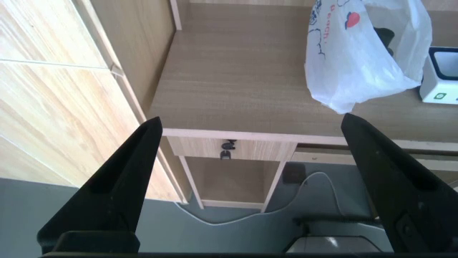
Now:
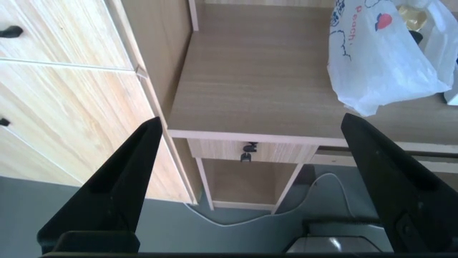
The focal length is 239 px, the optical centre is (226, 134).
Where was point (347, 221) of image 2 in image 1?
[336, 219]
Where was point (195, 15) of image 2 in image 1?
[177, 14]
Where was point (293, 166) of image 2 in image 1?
[277, 164]
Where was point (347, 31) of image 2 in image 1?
[323, 29]
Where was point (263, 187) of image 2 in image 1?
[252, 186]
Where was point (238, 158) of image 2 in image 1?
[218, 156]
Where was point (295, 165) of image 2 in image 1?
[278, 163]
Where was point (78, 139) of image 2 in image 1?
[62, 138]
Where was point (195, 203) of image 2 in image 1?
[185, 202]
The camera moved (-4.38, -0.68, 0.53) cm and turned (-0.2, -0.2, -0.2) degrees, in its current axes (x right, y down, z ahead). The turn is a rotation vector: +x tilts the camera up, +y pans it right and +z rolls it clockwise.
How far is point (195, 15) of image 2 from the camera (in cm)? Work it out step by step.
Same point in image 1: (177, 14)
Lens distortion: small
Without the rotation = (177, 14) rotated by (0.2, 0.2, 0.2) degrees = (178, 13)
Shift in x = 178 - 195 = -17 px
Pixels from centre = 178 - 226 = -48 px
Depth = (focal length * move right - pixels from centre * move ahead) / shift = (239 * (-4.38) - (-48) * 0.53) / (-17) = (-1046.82 - (-25.44)) / (-17) = -1021.38 / (-17) = 60.1 cm
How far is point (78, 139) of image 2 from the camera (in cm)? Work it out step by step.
Same point in image 1: (62, 138)
Lens distortion: small
Without the rotation = (62, 138) rotated by (0.2, 0.2, 0.2) degrees = (63, 137)
Shift in x = 63 - 78 = -15 px
Pixels from centre = 63 - 226 = -163 px
Depth = (focal length * move right - pixels from centre * move ahead) / shift = (239 * (-4.38) - (-163) * 0.53) / (-15) = (-1046.82 - (-86.39)) / (-15) = -960.43 / (-15) = 64.0 cm
